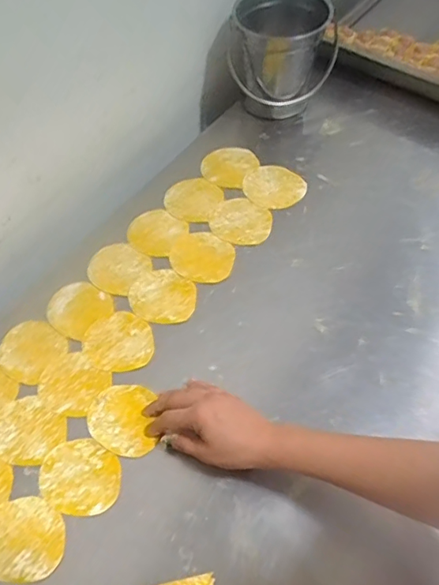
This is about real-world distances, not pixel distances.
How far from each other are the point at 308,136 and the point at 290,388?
0.419m

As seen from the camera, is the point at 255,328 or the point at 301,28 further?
the point at 301,28

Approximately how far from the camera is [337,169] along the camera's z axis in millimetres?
768

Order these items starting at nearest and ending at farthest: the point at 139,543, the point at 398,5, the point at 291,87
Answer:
the point at 139,543 < the point at 291,87 < the point at 398,5

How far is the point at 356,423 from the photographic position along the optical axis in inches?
21.34

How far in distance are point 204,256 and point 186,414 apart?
250mm

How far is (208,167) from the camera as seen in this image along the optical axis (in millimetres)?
778

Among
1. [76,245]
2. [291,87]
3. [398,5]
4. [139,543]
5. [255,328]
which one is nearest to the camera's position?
[139,543]

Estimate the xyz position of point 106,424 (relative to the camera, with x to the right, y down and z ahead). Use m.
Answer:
(-0.124, 0.145, 0.551)

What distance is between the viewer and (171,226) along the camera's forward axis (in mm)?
711

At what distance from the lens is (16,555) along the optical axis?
471 mm

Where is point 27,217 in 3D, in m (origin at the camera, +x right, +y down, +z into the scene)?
(-0.252, -0.097, 0.681)

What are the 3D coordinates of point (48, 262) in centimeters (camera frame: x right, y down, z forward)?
(-23.2, -4.0, 70.0)

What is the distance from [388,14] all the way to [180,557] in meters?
1.104

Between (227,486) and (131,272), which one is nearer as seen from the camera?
(227,486)

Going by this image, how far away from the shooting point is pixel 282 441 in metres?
0.460

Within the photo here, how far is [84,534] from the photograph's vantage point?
18.90 inches

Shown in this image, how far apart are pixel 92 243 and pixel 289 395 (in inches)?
13.79

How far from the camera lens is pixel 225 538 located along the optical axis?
18.89 inches

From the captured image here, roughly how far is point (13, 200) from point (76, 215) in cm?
8.3

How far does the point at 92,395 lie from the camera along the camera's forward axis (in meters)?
0.573

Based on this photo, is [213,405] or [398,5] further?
[398,5]

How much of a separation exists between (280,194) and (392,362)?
283 millimetres
